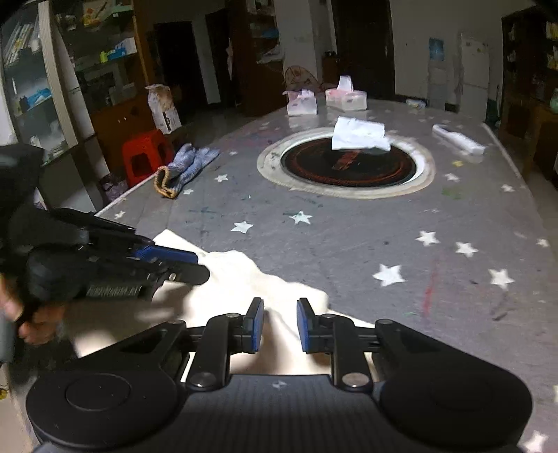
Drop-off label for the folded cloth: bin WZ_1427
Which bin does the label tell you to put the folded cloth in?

The label says to put it in bin WZ_1427.

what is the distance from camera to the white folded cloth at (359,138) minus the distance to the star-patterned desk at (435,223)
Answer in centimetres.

About 22.6 centimeters further away.

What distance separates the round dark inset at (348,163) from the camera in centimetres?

Depth: 41.1 centimeters.

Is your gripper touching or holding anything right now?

My gripper's black fingers appear to be at a soft cream-coloured cloth.

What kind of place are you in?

I'm indoors in a room with a table, shelves and doorways.

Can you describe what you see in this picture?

I see black gripper fingers by a cream cloth on a dark table with white stars, a dark device held at the left, a round black inset with a folded white item on it, and shelves and doorways behind.

